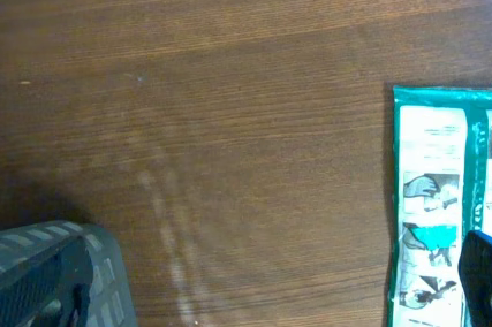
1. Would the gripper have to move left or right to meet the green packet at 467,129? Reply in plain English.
Compared with the jaws, the green packet at 467,129 is off to the right.
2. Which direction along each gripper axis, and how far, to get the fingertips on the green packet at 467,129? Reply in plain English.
The fingertips will meet the green packet at 467,129 after a gripper-frame move of 176 mm to the right, 86 mm down and 238 mm forward.
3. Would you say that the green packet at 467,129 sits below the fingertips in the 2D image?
No.
